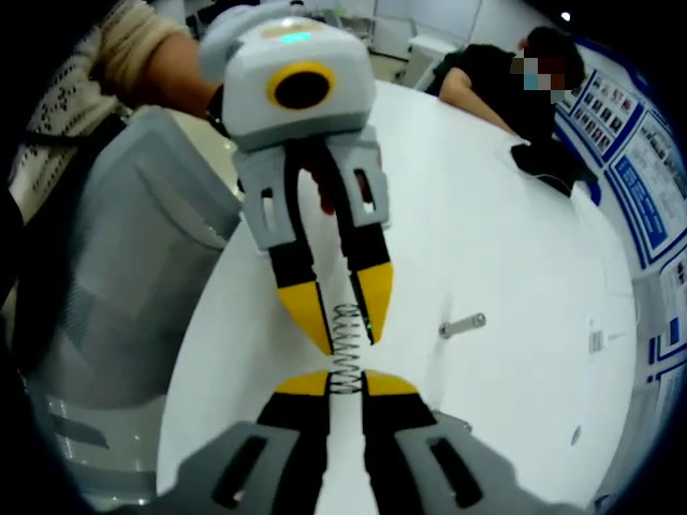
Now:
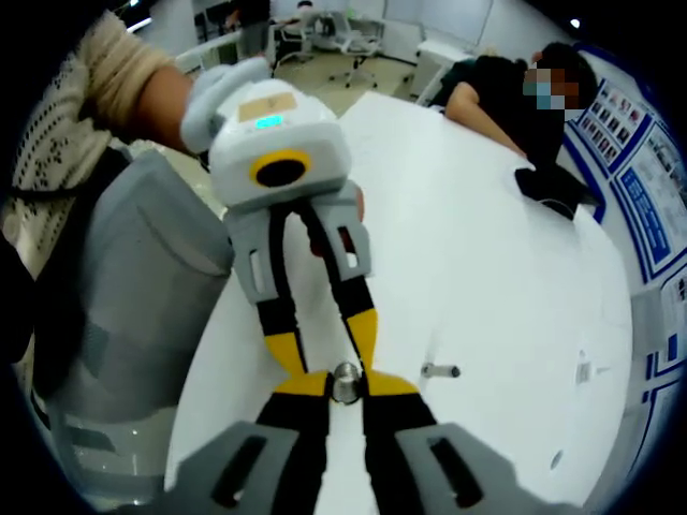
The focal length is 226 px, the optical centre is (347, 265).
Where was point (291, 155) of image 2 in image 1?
[315, 67]
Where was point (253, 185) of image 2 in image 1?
[271, 105]
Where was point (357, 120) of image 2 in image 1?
hidden
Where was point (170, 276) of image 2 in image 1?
[167, 245]
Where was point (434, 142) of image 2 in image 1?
[430, 121]
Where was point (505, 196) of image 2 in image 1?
[502, 171]
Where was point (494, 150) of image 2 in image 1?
[489, 129]
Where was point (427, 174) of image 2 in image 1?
[426, 147]
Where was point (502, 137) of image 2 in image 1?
[496, 120]
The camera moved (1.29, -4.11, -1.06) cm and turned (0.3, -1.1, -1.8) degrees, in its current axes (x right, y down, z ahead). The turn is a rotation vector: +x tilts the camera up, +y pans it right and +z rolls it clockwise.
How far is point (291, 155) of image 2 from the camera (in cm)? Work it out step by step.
Match in image 1: (315, 67)
Lens distortion: too large to triangulate
Depth ≈ 8.3 cm
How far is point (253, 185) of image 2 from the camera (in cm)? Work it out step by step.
Match in image 1: (271, 105)
Lens distortion: too large to triangulate
Depth ≈ 9.7 cm
